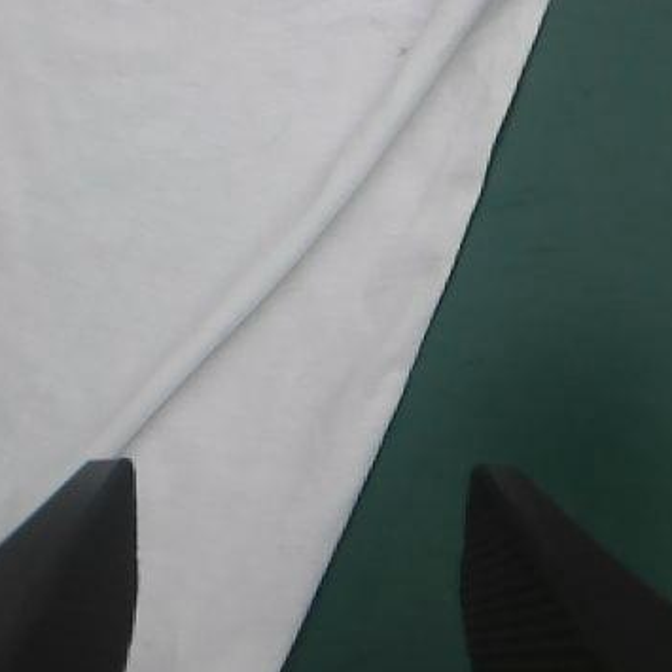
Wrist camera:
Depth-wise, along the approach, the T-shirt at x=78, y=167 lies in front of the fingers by 10.3 inches.
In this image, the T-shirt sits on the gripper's left.
